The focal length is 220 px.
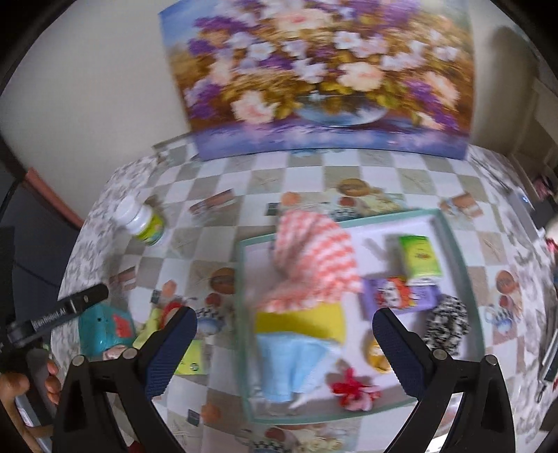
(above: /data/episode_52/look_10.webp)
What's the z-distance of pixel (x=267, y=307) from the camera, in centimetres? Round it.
Approximately 21 centimetres

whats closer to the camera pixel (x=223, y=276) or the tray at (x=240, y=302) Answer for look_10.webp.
The tray at (x=240, y=302)

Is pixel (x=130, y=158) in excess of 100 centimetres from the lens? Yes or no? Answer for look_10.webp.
No

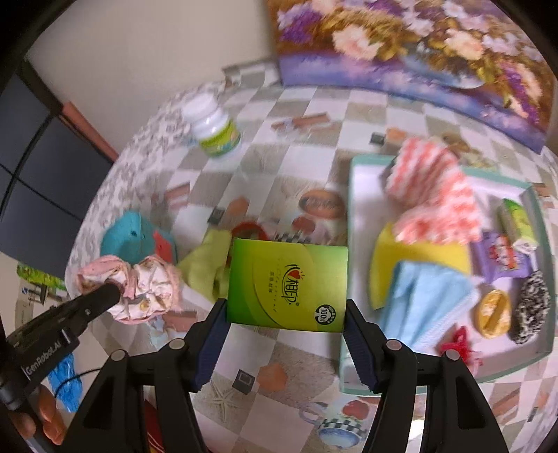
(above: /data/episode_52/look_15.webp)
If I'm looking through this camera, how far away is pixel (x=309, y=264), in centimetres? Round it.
Approximately 11 centimetres

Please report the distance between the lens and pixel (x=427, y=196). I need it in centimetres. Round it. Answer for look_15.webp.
Approximately 15 centimetres

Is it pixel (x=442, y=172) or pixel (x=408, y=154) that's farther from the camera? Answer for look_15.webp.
Pixel (x=408, y=154)

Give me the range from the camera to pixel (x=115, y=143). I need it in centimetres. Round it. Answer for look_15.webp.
Approximately 97 centimetres

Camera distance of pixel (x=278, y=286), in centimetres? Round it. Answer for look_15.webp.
Approximately 11 centimetres

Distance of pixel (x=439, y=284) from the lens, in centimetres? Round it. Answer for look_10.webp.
Approximately 23 centimetres

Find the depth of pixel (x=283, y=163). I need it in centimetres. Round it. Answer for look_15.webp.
Approximately 27 centimetres

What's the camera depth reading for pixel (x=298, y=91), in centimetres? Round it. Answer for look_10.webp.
Approximately 30 centimetres

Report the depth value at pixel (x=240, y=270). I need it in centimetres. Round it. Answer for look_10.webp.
Approximately 27 centimetres

